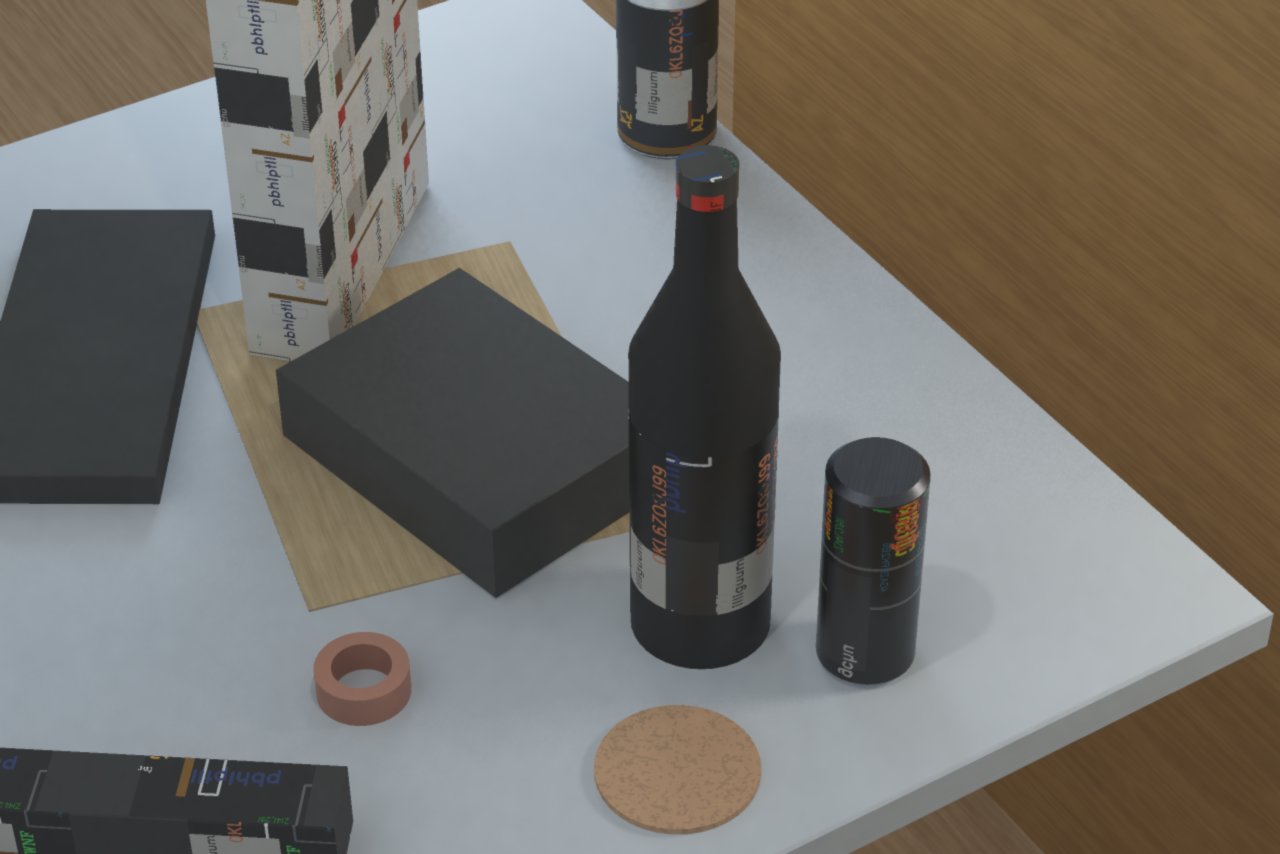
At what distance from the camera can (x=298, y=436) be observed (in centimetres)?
160.5

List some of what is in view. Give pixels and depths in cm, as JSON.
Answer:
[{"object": "can", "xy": [871, 559], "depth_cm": 140.5}]

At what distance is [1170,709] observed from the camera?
1964mm

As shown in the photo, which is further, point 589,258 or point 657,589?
point 589,258

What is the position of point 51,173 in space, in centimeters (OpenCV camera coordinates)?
(-38.5, -16.6, 182.1)

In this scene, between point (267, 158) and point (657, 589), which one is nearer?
point (657, 589)

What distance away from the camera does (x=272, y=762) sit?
1373 millimetres

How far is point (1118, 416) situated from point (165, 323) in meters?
0.65

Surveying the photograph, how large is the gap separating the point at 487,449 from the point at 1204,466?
538 mm

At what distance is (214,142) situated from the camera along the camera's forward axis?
1.85 metres

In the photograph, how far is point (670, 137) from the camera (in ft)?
5.95

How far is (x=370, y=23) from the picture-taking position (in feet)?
5.35

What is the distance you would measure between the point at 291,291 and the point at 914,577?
43.2cm

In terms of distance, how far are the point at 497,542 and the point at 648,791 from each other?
0.554 feet

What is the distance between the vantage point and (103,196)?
1801 mm

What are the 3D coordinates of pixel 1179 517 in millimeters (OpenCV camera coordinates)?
(362, 61, 1869)

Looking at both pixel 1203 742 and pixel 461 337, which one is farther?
pixel 1203 742

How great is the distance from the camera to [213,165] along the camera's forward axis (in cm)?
182.7
